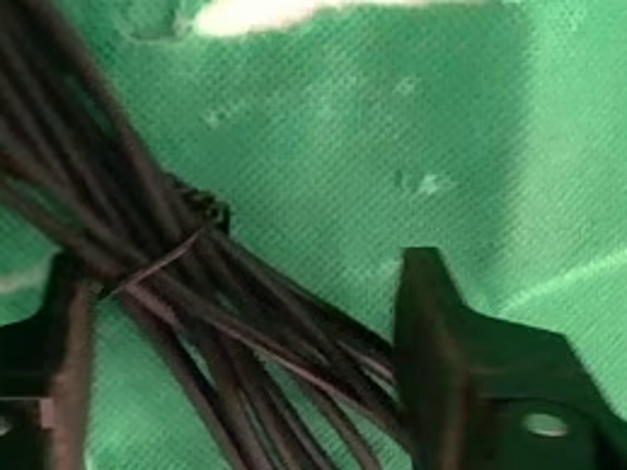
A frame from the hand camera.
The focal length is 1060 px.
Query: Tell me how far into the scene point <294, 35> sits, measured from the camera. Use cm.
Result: 15.6 centimeters.
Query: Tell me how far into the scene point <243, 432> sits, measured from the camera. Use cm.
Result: 16.4 centimeters.
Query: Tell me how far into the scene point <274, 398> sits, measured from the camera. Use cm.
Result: 16.5 centimeters.
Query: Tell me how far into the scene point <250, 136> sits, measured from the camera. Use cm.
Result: 15.9 centimeters.
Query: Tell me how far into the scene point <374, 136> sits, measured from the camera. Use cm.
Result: 16.5 centimeters.
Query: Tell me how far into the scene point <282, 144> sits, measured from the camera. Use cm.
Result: 16.1 centimeters.
